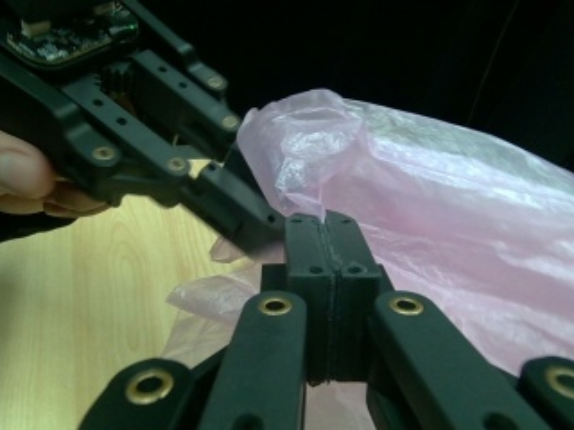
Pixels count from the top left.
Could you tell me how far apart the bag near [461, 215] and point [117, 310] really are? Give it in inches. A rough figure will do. It comes to 12 inches.
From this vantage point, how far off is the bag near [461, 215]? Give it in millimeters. Close to 150 millimeters.
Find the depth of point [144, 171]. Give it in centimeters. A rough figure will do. 13 centimeters or so.
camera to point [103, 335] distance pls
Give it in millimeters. 319 millimeters, roughly.
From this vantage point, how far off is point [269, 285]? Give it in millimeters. Looks like 87 millimeters.
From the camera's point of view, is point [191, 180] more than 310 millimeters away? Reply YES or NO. NO.
